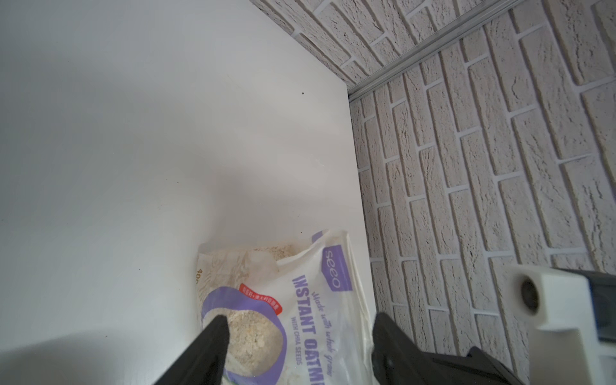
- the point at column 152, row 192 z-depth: 246 millimeters
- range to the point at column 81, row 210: 202 millimeters
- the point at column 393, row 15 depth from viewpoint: 491 millimeters
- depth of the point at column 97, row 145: 220 millimeters
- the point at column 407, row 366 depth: 65 millimeters
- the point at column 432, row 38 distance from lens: 552 millimeters
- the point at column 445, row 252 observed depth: 524 millimeters
